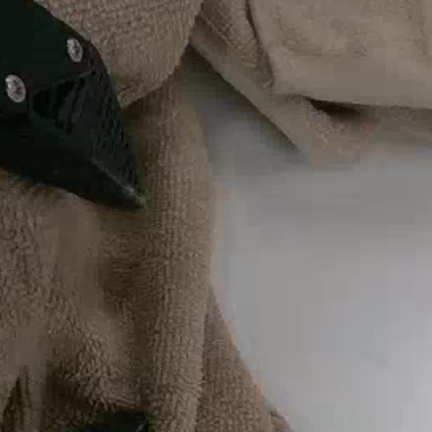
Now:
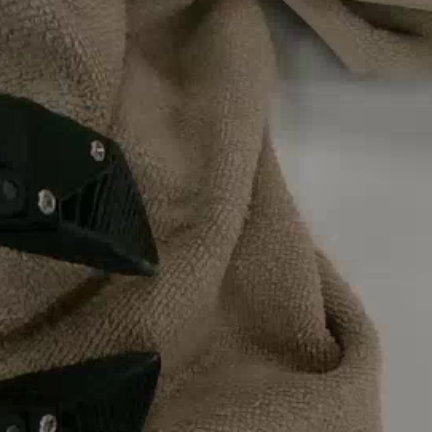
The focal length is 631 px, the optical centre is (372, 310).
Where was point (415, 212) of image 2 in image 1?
[387, 299]
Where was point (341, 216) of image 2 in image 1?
[327, 318]
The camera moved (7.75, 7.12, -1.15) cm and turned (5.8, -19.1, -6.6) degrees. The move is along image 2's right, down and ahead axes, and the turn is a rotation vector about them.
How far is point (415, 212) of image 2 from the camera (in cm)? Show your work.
In image 1: (387, 299)
Lens distortion: small
With the camera's turn undone = (387, 299) rotated by (-5.8, 19.1, 6.6) degrees = (605, 380)
Shift in x = 605 - 415 = 190 px
Pixels from centre = 605 - 372 = 233 px
Depth = (focal length * move right - pixels from centre * move ahead) / shift = (631 * 7.75 - 233 * (-1.15)) / 190 = (4890.25 - (-267.95)) / 190 = 5158.2 / 190 = 27.1 cm
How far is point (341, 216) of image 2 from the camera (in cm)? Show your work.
In image 1: (327, 318)
Lens distortion: small
With the camera's turn undone = (327, 318) rotated by (-5.8, 19.1, 6.6) degrees = (537, 391)
Shift in x = 537 - 341 = 196 px
Pixels from centre = 537 - 372 = 165 px
Depth = (focal length * move right - pixels from centre * move ahead) / shift = (631 * 7.75 - 165 * (-1.15)) / 196 = (4890.25 - (-189.75)) / 196 = 5080 / 196 = 25.9 cm
